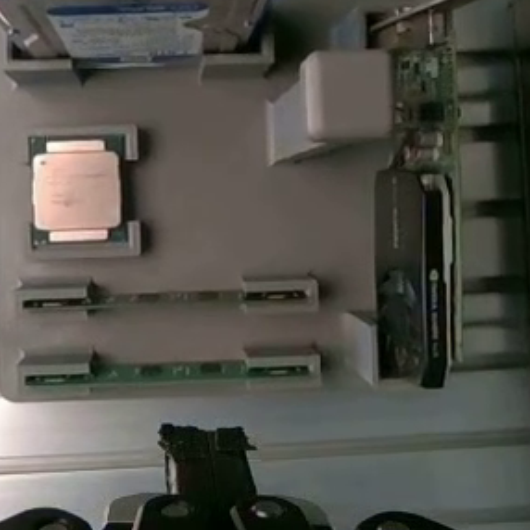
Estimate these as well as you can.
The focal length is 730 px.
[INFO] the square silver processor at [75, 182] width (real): 4.3 centimetres.
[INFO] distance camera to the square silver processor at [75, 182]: 35.7 centimetres.
